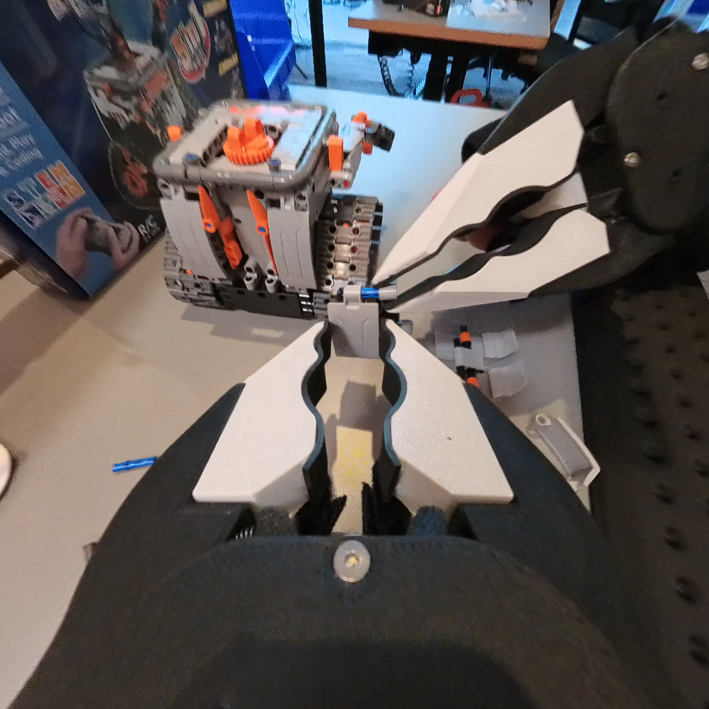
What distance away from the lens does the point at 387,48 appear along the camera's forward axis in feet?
4.215

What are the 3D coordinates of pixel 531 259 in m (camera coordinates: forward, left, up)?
(0.129, -0.077, 0.041)

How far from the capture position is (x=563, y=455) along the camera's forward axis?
185 millimetres

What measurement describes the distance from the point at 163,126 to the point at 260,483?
0.357 m

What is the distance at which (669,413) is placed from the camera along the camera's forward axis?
0.186 metres

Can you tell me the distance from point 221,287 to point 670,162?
252 millimetres

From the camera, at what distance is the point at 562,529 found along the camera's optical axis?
0.187 ft

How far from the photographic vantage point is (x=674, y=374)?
0.658ft

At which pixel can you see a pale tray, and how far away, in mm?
(556,383), 219 mm

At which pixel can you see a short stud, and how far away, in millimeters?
[370,291], 136 millimeters

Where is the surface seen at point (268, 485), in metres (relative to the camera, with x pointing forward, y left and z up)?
(0.064, 0.019, -0.028)

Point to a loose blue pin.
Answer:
(134, 464)

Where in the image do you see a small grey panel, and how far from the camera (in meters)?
[353, 339], 0.144 meters

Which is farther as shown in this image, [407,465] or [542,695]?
[407,465]

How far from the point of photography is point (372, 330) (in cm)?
14.1

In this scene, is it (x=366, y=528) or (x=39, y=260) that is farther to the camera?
(x=39, y=260)

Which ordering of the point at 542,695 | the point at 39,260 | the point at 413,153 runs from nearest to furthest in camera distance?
the point at 542,695 < the point at 39,260 < the point at 413,153

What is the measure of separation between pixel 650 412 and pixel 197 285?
0.320m

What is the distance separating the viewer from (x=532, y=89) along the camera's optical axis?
115 mm

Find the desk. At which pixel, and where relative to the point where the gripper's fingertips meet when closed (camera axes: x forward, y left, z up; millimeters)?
[96,383], offset (66, 189, -37)

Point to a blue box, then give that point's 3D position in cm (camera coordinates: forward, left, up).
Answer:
(57, 161), at (20.9, 20.9, 13.6)

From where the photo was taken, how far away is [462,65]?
1847mm

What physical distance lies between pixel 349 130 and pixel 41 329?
0.946ft
